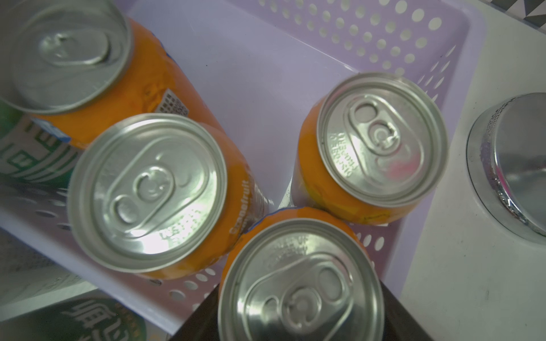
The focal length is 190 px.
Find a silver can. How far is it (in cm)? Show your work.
Pixel: (302, 287)
Endpoints: (224, 279), (378, 279)
Size in the image = 378 - 224 = 154 px
True size ≈ 5.6 cm
Distance from the camera = focal length · true size / size in the image = 190 · 5.6 / 154 = 6.9 cm
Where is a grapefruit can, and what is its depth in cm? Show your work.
Pixel: (372, 157)
Endpoints: (300, 132), (445, 164)
Size in the image = √((445 - 300)² + (164 - 132)²) = 148 px
True size ≈ 6.2 cm
Distance from the camera = focal length · true size / size in the image = 190 · 6.2 / 148 = 8.0 cm
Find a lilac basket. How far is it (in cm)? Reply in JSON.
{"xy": [262, 54], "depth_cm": 20.8}
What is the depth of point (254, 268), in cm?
6.9
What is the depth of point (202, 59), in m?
0.203
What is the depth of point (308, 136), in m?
0.084
